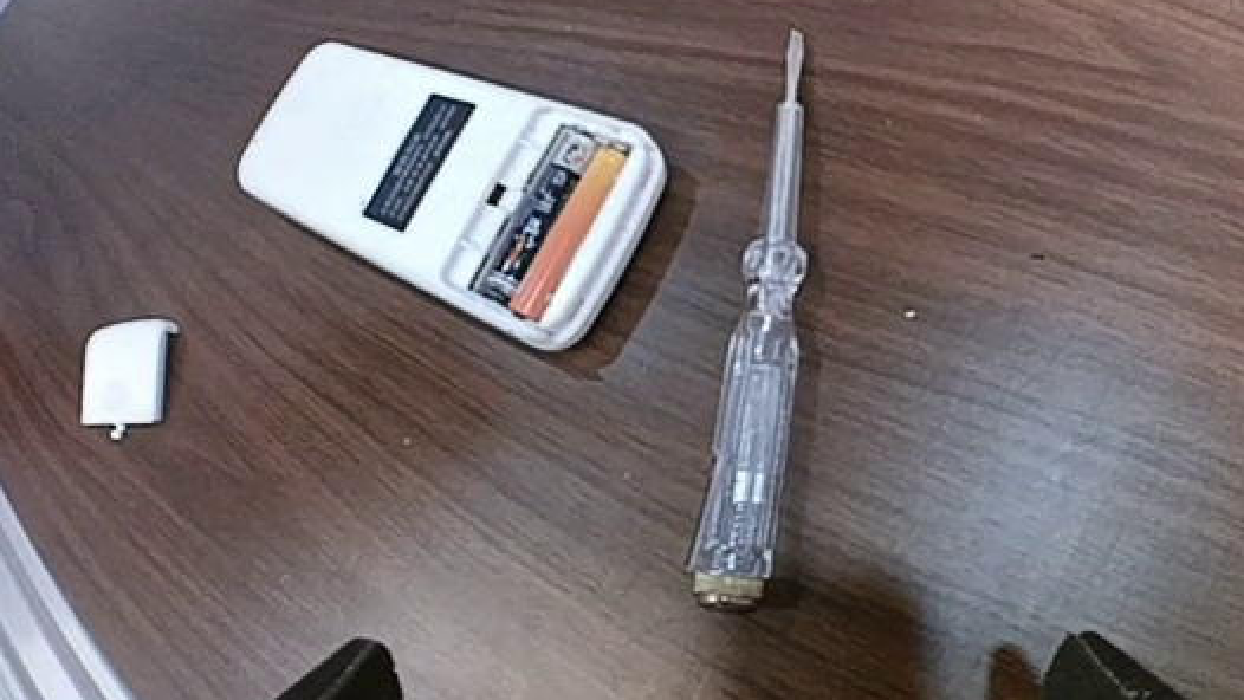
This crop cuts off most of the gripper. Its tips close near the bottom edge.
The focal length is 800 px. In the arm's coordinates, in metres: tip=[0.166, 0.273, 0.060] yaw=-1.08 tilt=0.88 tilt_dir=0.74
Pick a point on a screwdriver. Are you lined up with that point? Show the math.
Screwdriver: at (729, 561)
Going straight down, the gripper lands at: (808, 665)
Offset right in the image ≈ -0.012 m
Offset up in the image ≈ 0.020 m
Image right, in the arm's axes = (cos(yaw), sin(yaw)) = (cos(-1.08), sin(-1.08)) = (0.471, -0.882)
Image up, in the arm's axes = (-sin(yaw), cos(yaw)) = (0.882, 0.471)
Move = offset right × image right + offset up × image up = -0.012 × (0.471, -0.882) + 0.020 × (0.882, 0.471) = (0.012, 0.020) m
Goal = tip + move = (0.166, 0.273) + (0.012, 0.020) = (0.178, 0.293) m
Length of the move = √(0.012² + 0.020²) = 0.023 m
Lined up (within 0.02 m)? 0.023 ≥ 0.02, so no
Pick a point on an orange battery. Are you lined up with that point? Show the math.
Orange battery: at (575, 218)
Going straight down, the gripper lands at: (808, 665)
Offset right in the image ≈ -0.044 m
Offset up in the image ≈ 0.094 m
Image right, in the arm's axes = (cos(yaw), sin(yaw)) = (cos(-1.08), sin(-1.08)) = (0.471, -0.882)
Image up, in the arm's axes = (-sin(yaw), cos(yaw)) = (0.882, 0.471)
Move = offset right × image right + offset up × image up = -0.044 × (0.471, -0.882) + 0.094 × (0.882, 0.471) = (0.062, 0.083) m
Goal = tip + move = (0.166, 0.273) + (0.062, 0.083) = (0.228, 0.356) m
Length of the move = √(0.062² + 0.083²) = 0.104 m
Lined up (within 0.02 m)? 0.104 ≥ 0.02, so no
